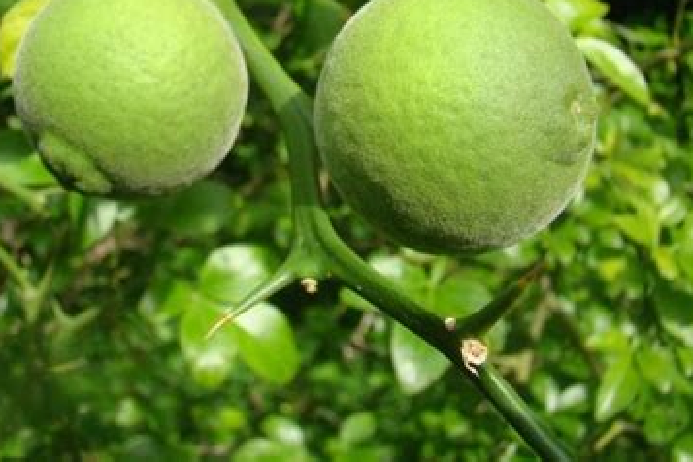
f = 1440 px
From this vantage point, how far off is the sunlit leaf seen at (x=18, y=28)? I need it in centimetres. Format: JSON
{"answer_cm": 27.5}
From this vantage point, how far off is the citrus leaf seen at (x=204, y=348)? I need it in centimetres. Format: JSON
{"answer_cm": 26.6}
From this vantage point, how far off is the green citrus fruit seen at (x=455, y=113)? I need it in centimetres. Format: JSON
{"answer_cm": 20.5}
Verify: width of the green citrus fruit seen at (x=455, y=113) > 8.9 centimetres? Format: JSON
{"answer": false}
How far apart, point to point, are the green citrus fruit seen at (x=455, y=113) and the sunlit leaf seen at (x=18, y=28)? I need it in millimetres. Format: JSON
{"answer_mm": 104}
